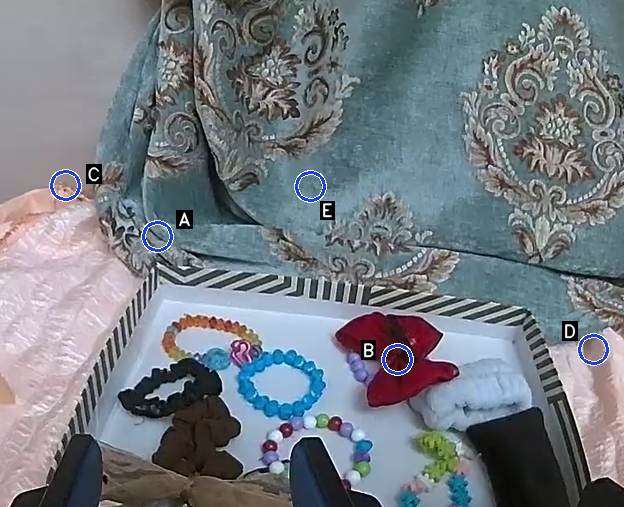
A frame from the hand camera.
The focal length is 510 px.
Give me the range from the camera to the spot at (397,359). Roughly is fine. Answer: around 355 mm
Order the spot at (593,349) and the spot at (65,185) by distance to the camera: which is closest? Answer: the spot at (593,349)
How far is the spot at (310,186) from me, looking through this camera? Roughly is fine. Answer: around 511 mm
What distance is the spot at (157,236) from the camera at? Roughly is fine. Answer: around 477 mm
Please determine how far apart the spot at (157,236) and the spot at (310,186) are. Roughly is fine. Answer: around 159 mm
